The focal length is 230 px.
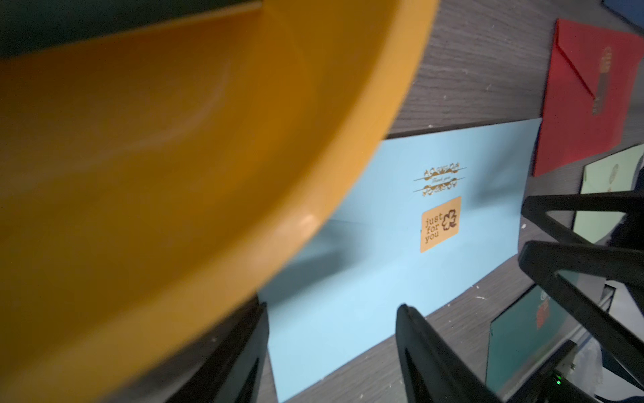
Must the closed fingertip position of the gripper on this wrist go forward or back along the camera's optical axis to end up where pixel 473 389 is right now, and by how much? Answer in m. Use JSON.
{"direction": "back", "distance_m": 0.038}

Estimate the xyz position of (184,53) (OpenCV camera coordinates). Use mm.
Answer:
(-41, -38, 65)

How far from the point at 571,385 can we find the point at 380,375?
348 millimetres

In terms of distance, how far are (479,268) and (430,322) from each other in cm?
5.7

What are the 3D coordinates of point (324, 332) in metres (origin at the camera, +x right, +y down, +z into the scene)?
(-0.001, 0.065, 0.114)

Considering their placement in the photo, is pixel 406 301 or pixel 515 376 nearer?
pixel 406 301

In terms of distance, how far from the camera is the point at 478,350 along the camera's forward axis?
0.683ft

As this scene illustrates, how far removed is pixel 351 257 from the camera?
0.368 feet

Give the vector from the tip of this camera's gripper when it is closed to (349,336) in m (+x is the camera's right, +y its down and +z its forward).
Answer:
(0.013, 0.022, 0.029)

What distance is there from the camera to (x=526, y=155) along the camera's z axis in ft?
0.58

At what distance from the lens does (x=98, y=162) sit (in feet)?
0.20

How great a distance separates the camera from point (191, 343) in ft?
0.28

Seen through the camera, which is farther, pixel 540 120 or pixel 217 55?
pixel 540 120

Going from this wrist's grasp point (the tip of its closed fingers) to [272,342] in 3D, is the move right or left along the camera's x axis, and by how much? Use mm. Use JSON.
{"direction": "left", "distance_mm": 25}

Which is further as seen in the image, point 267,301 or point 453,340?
point 453,340

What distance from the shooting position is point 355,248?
113 mm

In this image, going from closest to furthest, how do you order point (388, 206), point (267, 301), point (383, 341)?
point (267, 301) < point (388, 206) < point (383, 341)

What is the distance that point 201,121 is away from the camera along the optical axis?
0.07 meters

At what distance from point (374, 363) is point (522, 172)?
173mm

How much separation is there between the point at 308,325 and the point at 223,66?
0.11 metres

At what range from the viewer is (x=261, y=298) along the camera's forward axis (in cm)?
9.4

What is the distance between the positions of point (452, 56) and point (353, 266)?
0.375ft

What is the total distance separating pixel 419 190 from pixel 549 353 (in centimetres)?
39.7

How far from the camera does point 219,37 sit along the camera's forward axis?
6.8 cm

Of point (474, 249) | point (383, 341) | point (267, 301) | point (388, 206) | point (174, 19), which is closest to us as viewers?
point (174, 19)

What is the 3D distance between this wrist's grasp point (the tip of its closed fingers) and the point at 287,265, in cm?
2.8

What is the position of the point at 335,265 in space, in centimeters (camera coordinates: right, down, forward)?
(0.5, 3.2, 10.9)
